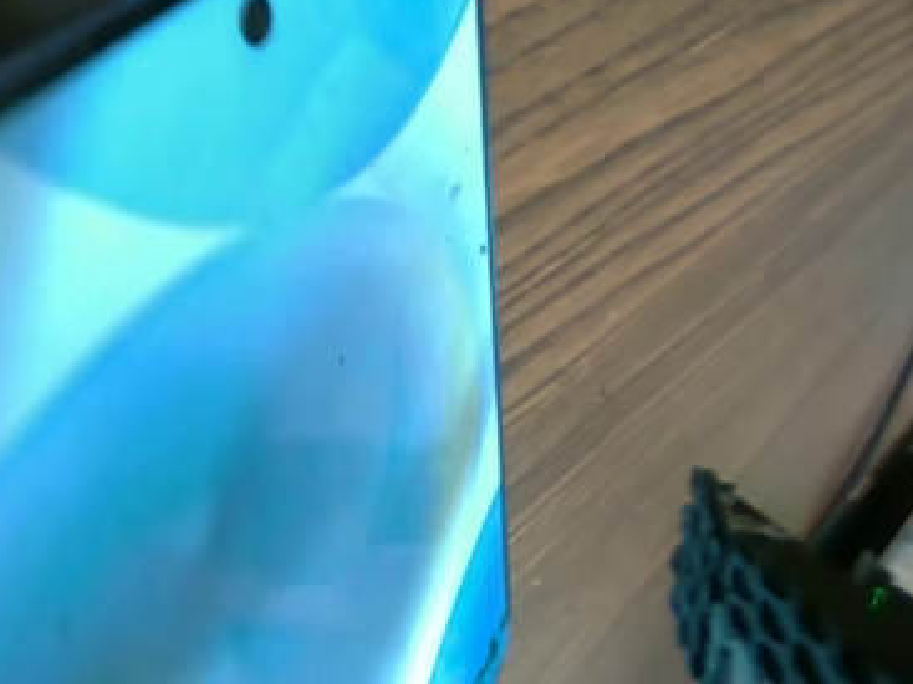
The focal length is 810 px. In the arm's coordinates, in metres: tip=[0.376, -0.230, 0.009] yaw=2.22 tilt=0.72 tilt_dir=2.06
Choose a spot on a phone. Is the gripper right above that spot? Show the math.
Phone: at (73, 344)
Spot straight below the gripper: (330, 418)
Offset right in the image ~ -0.031 m
Offset up in the image ~ 0.041 m
Image right, in the arm's axes = (cos(yaw), sin(yaw)) = (cos(2.22), sin(2.22)) = (-0.605, 0.797)
Image up, in the arm's axes = (-sin(yaw), cos(yaw)) = (-0.797, -0.605)
Move = offset right * image right + offset up * image up = -0.031 * (-0.605, 0.797) + 0.041 * (-0.797, -0.605) = (-0.014, -0.050) m
Target = tip + move = (0.376, -0.230) + (-0.014, -0.050) = (0.362, -0.280) m
Distance to move = sqrt((-0.014)**2 + (-0.050)**2) = 0.052 m
Lined up (within 0.02 m)? 0.052 >= 0.02, so no
